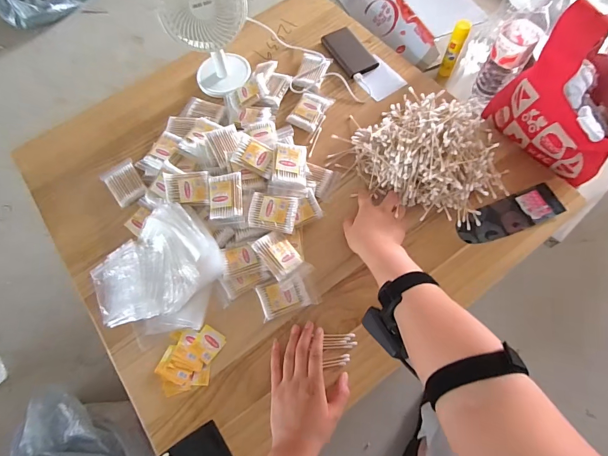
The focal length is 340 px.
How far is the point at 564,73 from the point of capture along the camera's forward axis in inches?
20.73

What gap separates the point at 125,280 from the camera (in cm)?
54.5

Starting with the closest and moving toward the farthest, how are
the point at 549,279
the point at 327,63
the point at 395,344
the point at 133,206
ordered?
1. the point at 395,344
2. the point at 133,206
3. the point at 327,63
4. the point at 549,279

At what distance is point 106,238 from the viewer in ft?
1.95

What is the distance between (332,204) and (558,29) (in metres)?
0.41

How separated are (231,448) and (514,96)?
2.354 ft

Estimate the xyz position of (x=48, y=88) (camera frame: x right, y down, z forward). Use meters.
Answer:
(-1.054, -0.572, 1.406)

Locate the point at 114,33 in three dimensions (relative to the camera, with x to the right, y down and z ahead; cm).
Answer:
(-83.8, -85.4, 151.0)

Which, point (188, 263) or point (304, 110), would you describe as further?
point (304, 110)

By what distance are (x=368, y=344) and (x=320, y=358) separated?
0.258ft

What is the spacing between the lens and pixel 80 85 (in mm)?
1411

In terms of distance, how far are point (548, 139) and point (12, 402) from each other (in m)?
1.49

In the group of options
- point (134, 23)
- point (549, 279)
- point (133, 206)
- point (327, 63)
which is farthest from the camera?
point (134, 23)

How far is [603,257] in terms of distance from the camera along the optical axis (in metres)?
1.07

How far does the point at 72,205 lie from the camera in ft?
2.00

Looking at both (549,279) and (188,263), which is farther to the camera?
(549,279)

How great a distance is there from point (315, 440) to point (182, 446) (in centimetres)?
19.5

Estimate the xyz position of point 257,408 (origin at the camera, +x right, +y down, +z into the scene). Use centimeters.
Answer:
(-6.7, 26.0, 48.5)

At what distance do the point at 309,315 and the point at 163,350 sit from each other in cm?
23.1

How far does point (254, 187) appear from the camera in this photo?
583 mm

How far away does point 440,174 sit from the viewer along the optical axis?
1.745 feet

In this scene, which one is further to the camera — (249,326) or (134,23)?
(134,23)

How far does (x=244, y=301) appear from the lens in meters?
0.54
